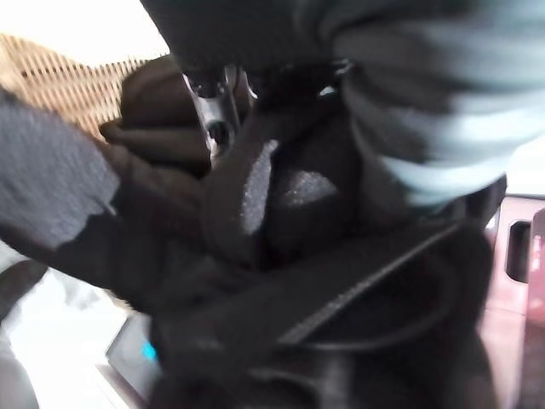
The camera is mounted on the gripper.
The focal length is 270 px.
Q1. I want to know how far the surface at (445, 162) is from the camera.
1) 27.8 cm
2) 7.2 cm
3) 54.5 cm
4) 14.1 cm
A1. 2) 7.2 cm

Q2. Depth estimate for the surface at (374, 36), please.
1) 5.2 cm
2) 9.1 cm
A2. 1) 5.2 cm

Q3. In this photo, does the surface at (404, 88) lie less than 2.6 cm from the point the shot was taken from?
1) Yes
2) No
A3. 2) No

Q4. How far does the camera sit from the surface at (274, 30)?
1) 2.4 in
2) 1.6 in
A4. 1) 2.4 in

